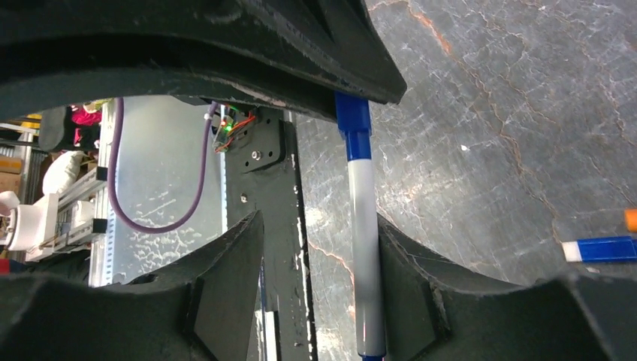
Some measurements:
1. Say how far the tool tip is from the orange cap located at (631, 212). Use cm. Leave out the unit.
17.4
